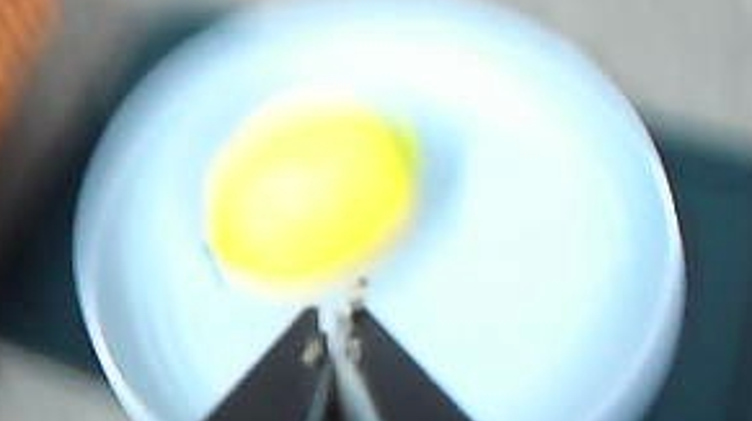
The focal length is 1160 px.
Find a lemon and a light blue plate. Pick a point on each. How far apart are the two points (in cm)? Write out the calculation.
Lemon: at (308, 195), depth ≈ 36.2 cm
Light blue plate: at (533, 285), depth ≈ 39.0 cm
Difference in the image plane ≈ 8.1 cm
Depth difference = 39.0 − 36.2 = 2.8 cm
Distance = √(difference in the image plane² + depth difference²) = √(8.1² + 2.8²) = 8.6 cm
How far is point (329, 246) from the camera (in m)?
0.363
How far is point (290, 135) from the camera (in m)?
0.370
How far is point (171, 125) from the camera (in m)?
0.418
